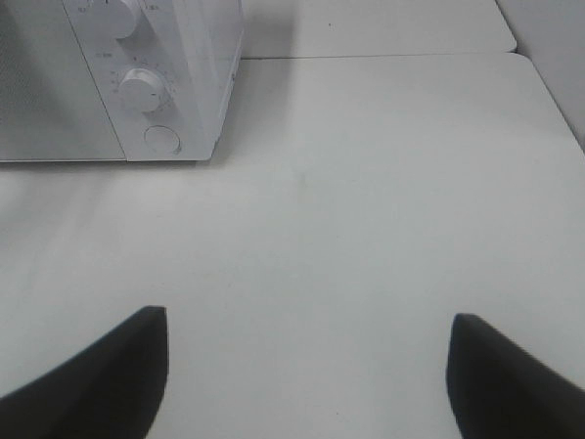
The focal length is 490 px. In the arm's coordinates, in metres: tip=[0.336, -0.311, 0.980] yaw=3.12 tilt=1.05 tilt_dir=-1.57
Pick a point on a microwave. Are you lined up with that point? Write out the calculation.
Microwave: at (176, 59)
Going straight down, the gripper lands: below the image
Error right in the image ≈ -0.122 m
Error up in the image ≈ 0.340 m
Image right, in the arm's axes = (cos(yaw), sin(yaw)) = (cos(3.12), sin(3.12)) = (-1.000, 0.022)
Image up, in the arm's axes = (-sin(yaw), cos(yaw)) = (-0.022, -1.000)
Move = error right · image right + error up · image up = -0.122 · (-1.000, 0.022) + 0.340 · (-0.022, -1.000) = (0.115, -0.343) m
Target = tip + move = (0.336, -0.311) + (0.115, -0.343) = (0.451, -0.654) m
Length of the move = √(0.115² + (-0.343)²) = 0.362 m
Lined up (within 0.02 m)? 0.362 ≥ 0.02, so no
